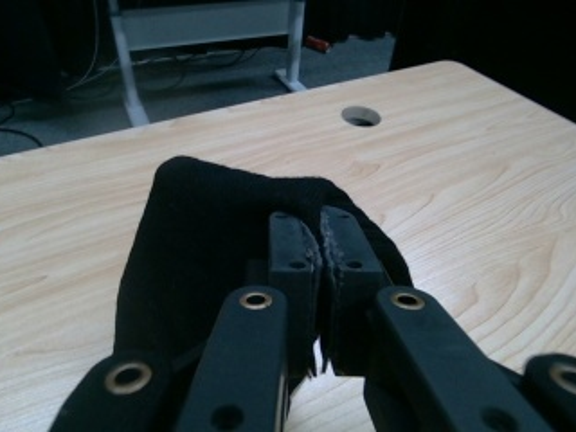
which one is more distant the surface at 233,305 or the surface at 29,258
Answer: the surface at 29,258
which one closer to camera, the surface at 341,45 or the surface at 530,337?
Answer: the surface at 530,337
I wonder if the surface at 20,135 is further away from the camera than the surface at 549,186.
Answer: yes
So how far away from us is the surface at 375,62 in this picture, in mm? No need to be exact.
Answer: 2131 mm
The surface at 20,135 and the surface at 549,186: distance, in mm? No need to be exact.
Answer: 1690 mm
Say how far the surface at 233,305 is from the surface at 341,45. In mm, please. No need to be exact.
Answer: 2427 mm
